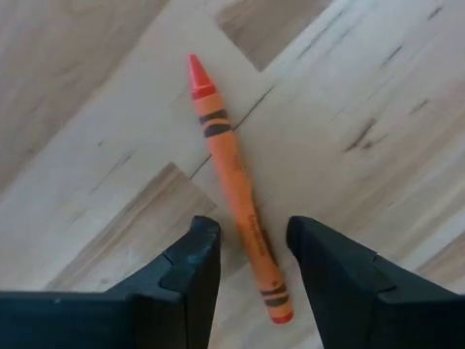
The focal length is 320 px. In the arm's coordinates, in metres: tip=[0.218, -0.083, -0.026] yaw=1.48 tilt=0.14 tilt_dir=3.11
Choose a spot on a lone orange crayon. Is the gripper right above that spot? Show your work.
Lone orange crayon: at (235, 184)
Going straight down, the gripper lands at: (264, 231)
Gap right in the picture ≈ -0.010 m
Gap up in the picture ≈ 0.019 m
Picture right, in the arm's axes = (cos(yaw), sin(yaw)) = (cos(1.48), sin(1.48)) = (0.091, 0.996)
Picture up, in the arm's axes = (-sin(yaw), cos(yaw)) = (-0.996, 0.091)
Move = gap right · picture right + gap up · picture up = -0.010 · (0.091, 0.996) + 0.019 · (-0.996, 0.091) = (-0.020, -0.008) m
New position = tip + move = (0.218, -0.083) + (-0.020, -0.008) = (0.198, -0.091) m
Distance to move = √((-0.020)² + (-0.008)²) = 0.022 m
Lined up (within 0.02 m)? 0.022 ≥ 0.02, so no
